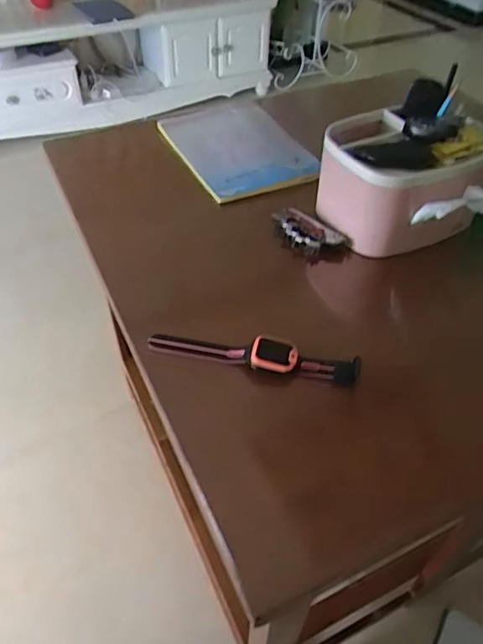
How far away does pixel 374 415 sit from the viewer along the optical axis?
542 mm

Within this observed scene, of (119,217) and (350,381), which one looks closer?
(350,381)

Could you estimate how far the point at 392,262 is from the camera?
0.670 meters

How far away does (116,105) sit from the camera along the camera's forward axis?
7.321 feet

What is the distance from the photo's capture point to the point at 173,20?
7.018 feet

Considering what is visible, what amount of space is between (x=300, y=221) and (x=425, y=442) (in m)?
0.321

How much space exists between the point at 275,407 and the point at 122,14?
2.037m

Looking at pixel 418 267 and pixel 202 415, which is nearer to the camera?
pixel 202 415

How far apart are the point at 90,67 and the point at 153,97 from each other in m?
0.287

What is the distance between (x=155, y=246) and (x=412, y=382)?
497mm

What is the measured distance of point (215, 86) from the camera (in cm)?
254.3

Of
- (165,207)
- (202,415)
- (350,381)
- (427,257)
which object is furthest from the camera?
(165,207)

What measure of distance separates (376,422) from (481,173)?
0.333m

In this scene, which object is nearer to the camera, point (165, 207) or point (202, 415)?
point (202, 415)

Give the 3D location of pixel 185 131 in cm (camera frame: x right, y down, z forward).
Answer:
(-9.5, -32.4, 87.2)

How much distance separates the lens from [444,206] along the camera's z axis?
0.563 m

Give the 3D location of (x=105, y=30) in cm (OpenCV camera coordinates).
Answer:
(-55.4, -118.4, 208.7)

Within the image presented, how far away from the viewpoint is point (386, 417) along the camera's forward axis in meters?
0.542

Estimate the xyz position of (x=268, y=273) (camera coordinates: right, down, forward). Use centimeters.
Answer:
(3.9, -6.9, 73.5)

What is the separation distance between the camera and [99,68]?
7.269ft

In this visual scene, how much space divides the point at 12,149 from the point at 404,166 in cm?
195.3

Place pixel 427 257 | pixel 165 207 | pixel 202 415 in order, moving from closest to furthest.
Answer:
pixel 202 415
pixel 427 257
pixel 165 207

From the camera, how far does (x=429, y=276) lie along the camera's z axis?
702mm
